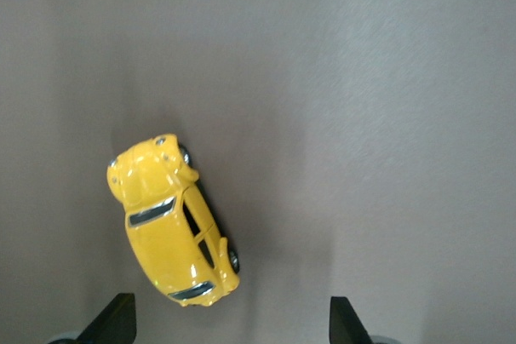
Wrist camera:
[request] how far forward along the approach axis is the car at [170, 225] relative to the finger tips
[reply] ~1.1 centimeters
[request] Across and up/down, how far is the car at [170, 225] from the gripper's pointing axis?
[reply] 3.3 centimeters to the left, then 4.3 centimeters up
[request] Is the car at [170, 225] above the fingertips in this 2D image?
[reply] yes
